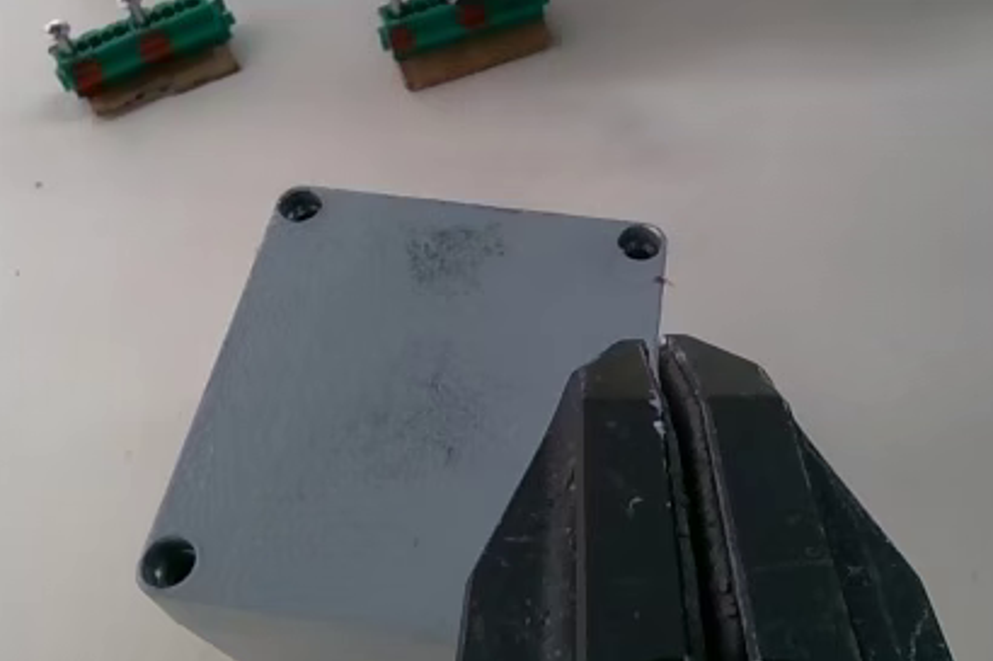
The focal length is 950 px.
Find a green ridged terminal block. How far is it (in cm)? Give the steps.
Pixel: (165, 52)
Endpoints: (56, 71), (234, 17)
Span in the image = sqrt((234 - 56)**2 + (71 - 17)**2) = 186 px
True span ~ 4.7 cm
Depth = focal length * true span / span in the image = 950 * 4.7 / 186 = 24.0 cm
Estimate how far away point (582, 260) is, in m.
0.154
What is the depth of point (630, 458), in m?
0.069
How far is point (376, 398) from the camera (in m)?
0.140
